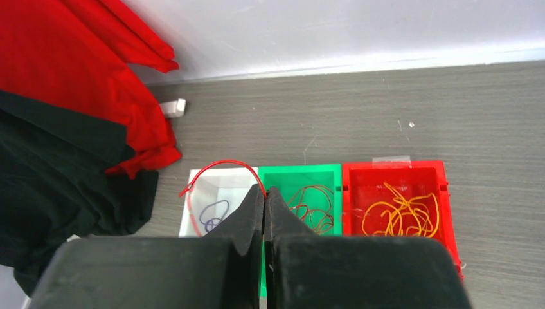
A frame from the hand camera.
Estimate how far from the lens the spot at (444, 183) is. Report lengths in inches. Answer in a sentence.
I'd estimate 12.7 inches.
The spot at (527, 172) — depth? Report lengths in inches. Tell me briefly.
About 14.3 inches from the camera.
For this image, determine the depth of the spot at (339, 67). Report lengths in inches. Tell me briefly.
Somewhere near 20.4 inches.
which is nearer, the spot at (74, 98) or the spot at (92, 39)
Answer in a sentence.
The spot at (92, 39) is in front.
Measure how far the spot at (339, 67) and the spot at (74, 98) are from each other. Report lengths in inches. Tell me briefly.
About 20.4 inches apart.
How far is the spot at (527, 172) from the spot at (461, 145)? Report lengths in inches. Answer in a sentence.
It's about 3.2 inches.
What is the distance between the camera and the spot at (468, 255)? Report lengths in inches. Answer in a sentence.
The depth is 14.0 inches.
